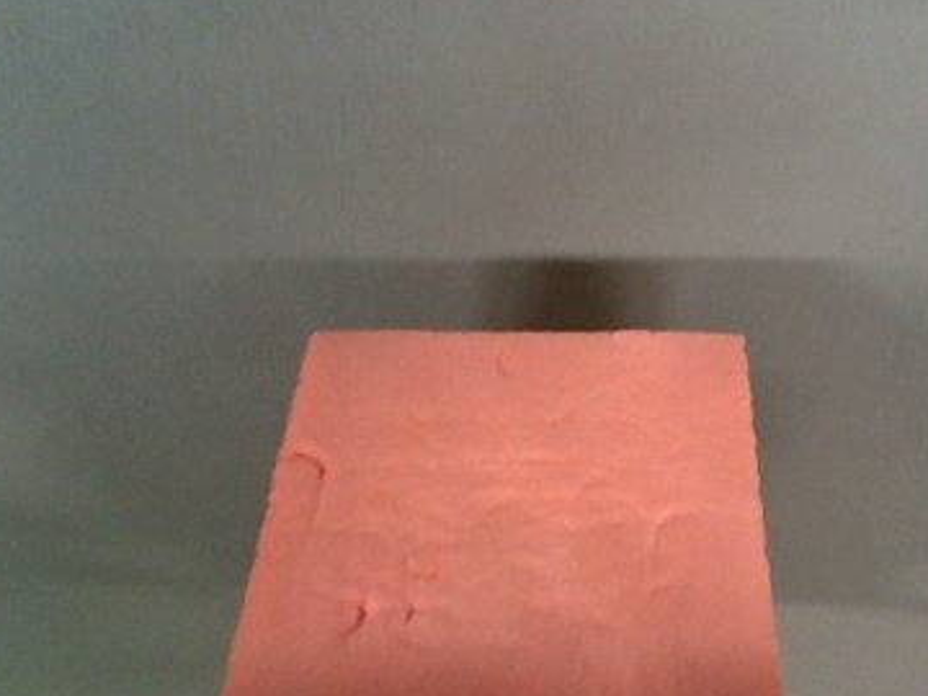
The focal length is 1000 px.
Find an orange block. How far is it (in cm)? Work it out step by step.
Position in the image: (509, 658)
Edges: (243, 612), (772, 612)
Size in pixels = 772 − 243 = 529 px
True size ≈ 6.3 cm
Depth = focal length × true size / size in pixels = 1000 × 6.3 / 529 = 11.9 cm
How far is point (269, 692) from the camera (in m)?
0.11
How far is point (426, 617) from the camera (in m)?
0.12
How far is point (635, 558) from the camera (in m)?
0.12
